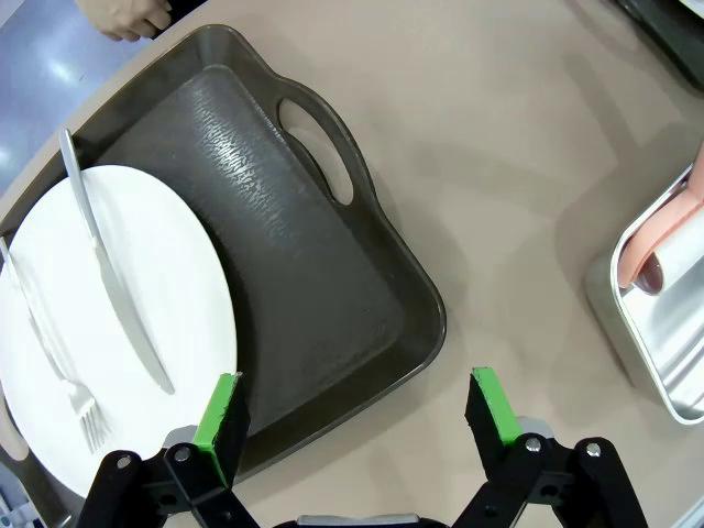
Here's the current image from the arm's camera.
Can you tell how far the spot at pixel (658,366) is from the camera? (Unit: mm) No need to be exact.

Approximately 211 mm.

I need to know: is the spot at pixel (348,370) over 100 mm from the camera?

Yes.

Less than 330 mm from the camera: is that where the spot at pixel (426,382) is?

Yes.

